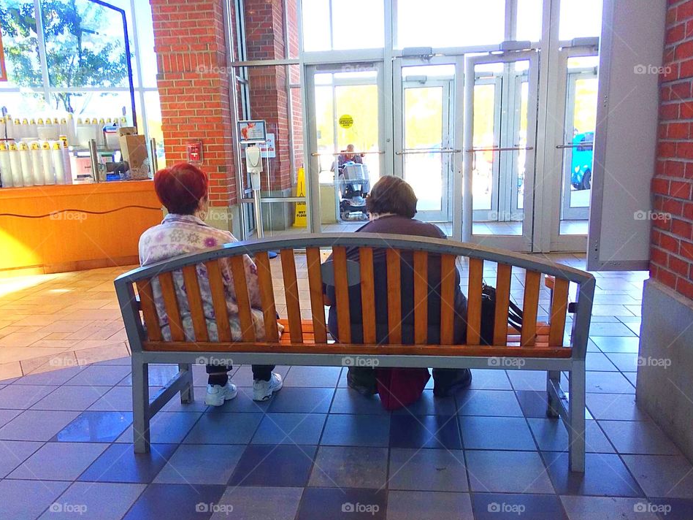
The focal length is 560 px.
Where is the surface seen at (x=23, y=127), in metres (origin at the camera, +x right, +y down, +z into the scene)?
(-3.84, -1.58, 6.62)

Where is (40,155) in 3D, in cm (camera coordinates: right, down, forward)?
(-338, -116, 614)

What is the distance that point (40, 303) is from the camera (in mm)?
4951

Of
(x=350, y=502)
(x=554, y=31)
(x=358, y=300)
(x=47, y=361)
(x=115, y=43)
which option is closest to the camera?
(x=350, y=502)

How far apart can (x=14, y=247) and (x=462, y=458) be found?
5.58 meters

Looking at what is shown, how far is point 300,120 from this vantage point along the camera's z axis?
835 centimetres

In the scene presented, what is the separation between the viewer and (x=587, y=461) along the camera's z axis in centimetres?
218

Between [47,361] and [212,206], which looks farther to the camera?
[212,206]

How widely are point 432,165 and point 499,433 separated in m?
5.07

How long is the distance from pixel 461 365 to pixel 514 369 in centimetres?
19

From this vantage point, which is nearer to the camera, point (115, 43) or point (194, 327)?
point (194, 327)

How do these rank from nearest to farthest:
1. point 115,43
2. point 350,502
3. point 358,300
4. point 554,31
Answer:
point 350,502 → point 358,300 → point 554,31 → point 115,43

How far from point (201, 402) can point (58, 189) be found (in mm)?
4212

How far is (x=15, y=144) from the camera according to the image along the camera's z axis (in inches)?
239

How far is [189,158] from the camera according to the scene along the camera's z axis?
6676 millimetres

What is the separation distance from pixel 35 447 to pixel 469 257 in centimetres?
203

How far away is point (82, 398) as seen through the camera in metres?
2.92

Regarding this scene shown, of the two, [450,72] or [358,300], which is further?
[450,72]

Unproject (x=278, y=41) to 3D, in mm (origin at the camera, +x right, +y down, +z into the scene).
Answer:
(-925, -2980, 7577)

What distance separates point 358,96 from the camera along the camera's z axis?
6.72 metres

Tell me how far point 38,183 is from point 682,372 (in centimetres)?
629

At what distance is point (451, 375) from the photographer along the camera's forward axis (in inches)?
110

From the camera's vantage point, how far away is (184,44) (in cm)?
635
